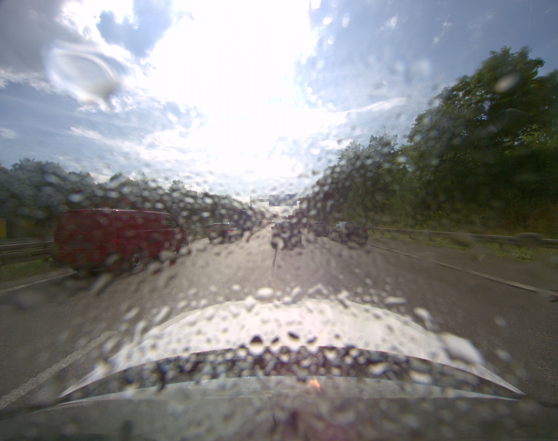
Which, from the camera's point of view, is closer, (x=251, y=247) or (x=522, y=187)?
(x=251, y=247)

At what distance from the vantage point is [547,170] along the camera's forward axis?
441 inches

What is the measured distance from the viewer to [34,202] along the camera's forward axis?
1933 inches

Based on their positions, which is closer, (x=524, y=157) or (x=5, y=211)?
(x=524, y=157)

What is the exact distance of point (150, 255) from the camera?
281 inches

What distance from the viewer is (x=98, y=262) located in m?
5.68

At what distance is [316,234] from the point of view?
65.4 feet

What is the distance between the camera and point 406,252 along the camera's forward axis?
30.5 feet

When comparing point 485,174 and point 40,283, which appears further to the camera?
point 485,174

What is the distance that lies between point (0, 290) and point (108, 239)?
2787mm

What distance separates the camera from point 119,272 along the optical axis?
5781 millimetres

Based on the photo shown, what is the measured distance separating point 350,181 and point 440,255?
1388 inches

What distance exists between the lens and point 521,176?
13809mm

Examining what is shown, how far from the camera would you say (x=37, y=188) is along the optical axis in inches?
1938

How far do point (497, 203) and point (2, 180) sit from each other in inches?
2793

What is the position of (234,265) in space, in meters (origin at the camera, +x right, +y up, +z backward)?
(-1.67, -1.58, -7.26)

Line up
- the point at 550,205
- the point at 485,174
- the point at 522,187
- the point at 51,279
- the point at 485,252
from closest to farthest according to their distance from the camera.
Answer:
1. the point at 51,279
2. the point at 485,252
3. the point at 550,205
4. the point at 522,187
5. the point at 485,174

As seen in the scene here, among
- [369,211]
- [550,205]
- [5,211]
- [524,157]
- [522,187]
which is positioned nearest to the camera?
[550,205]

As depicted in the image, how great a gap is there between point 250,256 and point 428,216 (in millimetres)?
17001

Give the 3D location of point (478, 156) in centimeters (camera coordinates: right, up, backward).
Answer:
(1324, 417, -1415)

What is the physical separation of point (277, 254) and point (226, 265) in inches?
103

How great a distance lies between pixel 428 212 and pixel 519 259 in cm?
1192

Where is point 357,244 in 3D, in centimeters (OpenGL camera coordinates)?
(442, -151, -1243)
